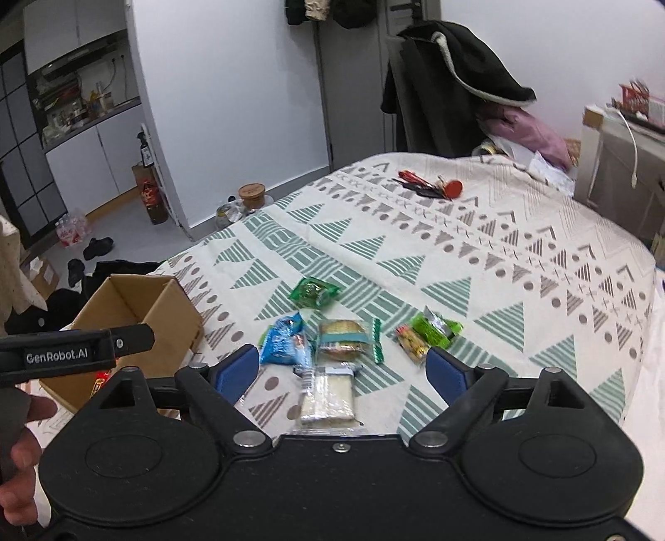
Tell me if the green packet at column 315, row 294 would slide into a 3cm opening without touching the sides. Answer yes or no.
No.

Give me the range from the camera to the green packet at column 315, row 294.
Roughly 39.6cm.

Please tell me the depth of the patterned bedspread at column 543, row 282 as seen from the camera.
Roughly 37.3cm.

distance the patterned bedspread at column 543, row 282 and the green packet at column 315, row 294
Roughly 32.1cm.

